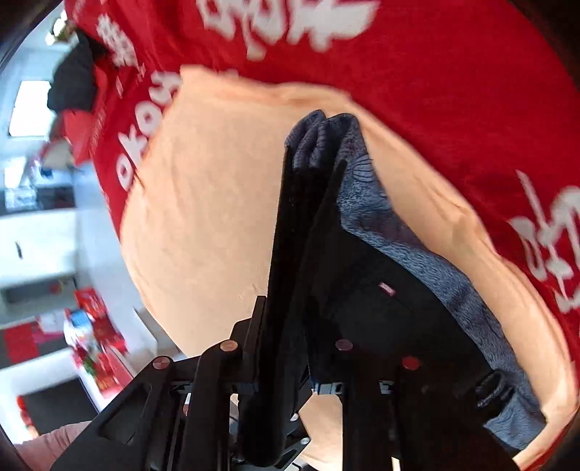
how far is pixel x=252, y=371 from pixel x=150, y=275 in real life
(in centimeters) 38.3 cm.
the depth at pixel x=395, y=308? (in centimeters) 19.3 cm.
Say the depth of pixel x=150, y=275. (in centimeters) 36.8 cm.
